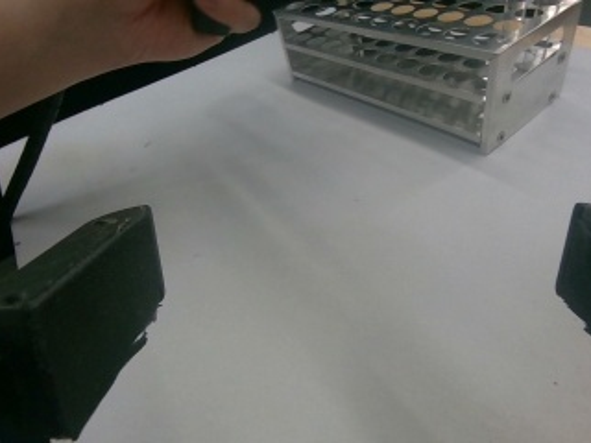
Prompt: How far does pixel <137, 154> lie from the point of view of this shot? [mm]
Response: 390 mm

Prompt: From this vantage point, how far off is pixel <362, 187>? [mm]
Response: 280 mm

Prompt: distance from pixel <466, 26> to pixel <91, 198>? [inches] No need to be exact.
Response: 13 in

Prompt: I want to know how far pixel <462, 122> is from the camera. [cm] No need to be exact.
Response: 28 cm

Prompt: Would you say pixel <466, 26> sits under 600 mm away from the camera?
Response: yes

